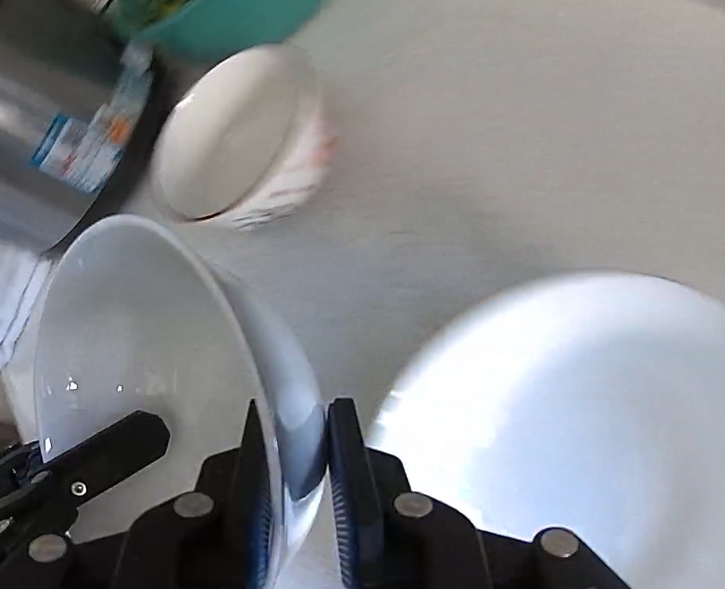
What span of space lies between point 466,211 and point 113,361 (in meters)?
0.151

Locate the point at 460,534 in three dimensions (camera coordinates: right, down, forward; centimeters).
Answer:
(1.7, 3.8, 6.8)

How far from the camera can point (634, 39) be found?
0.586 feet

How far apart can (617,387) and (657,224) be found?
6.3 cm

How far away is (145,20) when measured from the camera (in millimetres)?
265

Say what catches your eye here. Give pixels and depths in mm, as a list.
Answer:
- white plate [609,438]: 147 mm
- pot [21,117]: 229 mm

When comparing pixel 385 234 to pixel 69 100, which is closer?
pixel 385 234

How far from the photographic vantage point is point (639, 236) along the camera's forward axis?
16.0cm

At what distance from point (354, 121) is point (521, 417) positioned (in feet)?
0.551

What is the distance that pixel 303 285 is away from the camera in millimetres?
227

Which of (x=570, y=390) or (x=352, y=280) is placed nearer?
(x=570, y=390)

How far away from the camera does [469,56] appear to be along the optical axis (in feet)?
0.725

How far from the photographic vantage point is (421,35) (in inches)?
9.43

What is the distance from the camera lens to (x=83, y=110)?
259mm

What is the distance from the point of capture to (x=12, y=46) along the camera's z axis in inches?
8.17

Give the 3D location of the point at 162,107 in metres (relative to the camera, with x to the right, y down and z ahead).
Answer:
(-0.148, -0.143, 0.323)

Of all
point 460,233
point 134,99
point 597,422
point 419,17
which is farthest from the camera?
point 134,99

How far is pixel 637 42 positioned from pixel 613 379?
6.05 inches
